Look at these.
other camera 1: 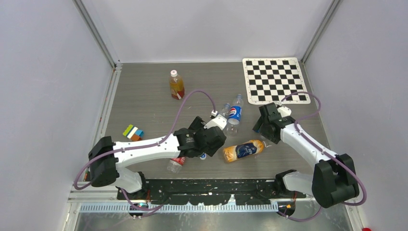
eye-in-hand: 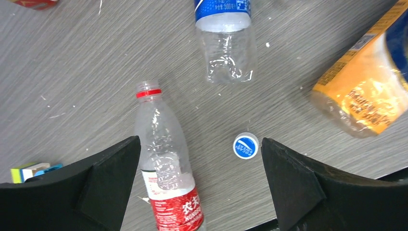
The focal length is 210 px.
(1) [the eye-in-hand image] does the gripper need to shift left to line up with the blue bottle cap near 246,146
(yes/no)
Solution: no
